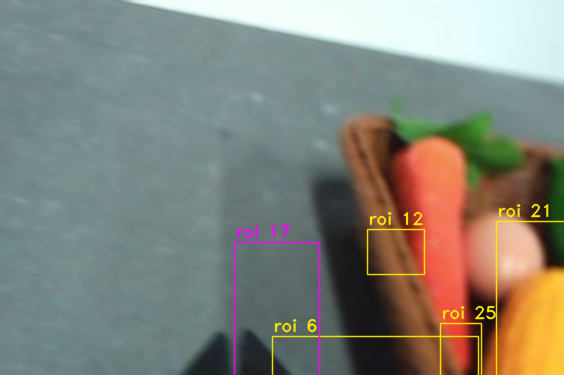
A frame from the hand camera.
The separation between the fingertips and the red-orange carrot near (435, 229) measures 226 mm.
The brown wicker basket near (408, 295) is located 148 mm from the end effector's fingertips.
